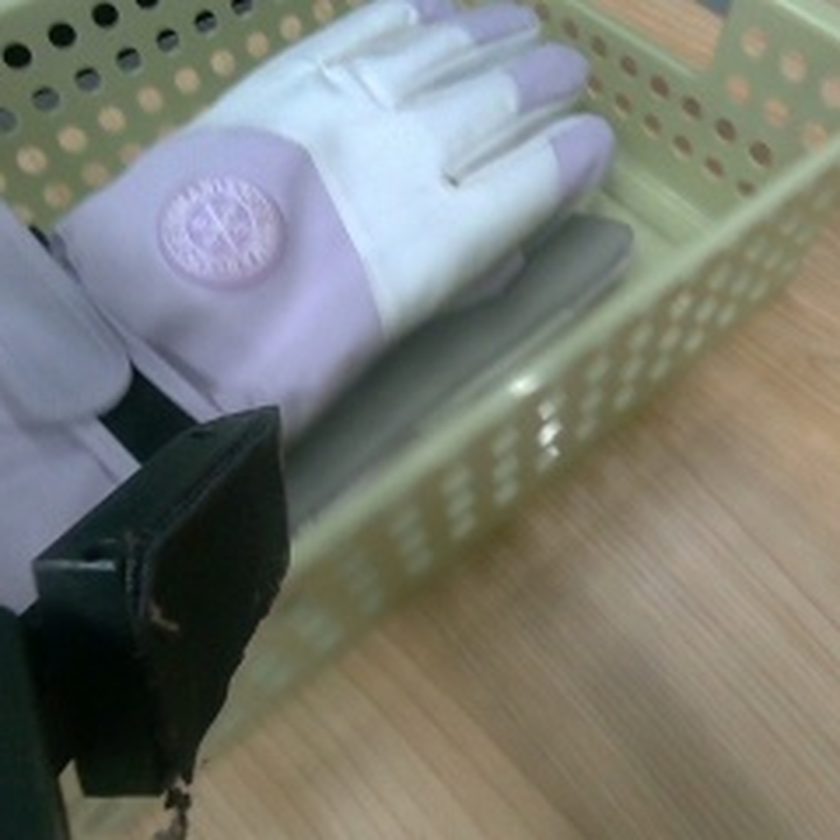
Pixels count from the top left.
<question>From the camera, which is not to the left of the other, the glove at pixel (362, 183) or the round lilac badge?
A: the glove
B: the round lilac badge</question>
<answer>A</answer>
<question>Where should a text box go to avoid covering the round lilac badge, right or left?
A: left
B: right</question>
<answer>B</answer>
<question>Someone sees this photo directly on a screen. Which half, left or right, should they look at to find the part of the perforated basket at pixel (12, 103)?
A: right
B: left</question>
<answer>B</answer>
